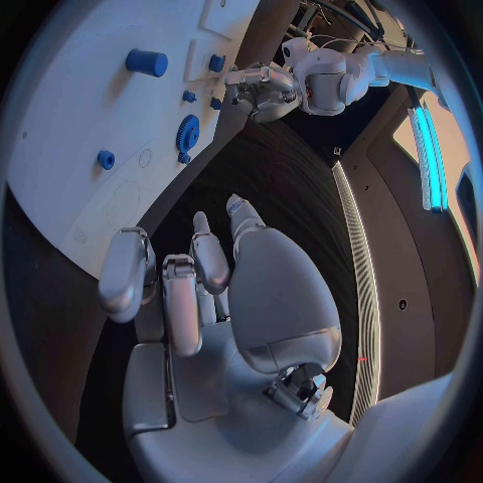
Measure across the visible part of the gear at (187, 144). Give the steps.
Real span ~ 7.5 cm
Opposite edges: (187, 116), (187, 163)
Span in pixels = 163 - 116 = 47 px
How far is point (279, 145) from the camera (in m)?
1.53
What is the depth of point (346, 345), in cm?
72.2
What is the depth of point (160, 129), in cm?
14.8
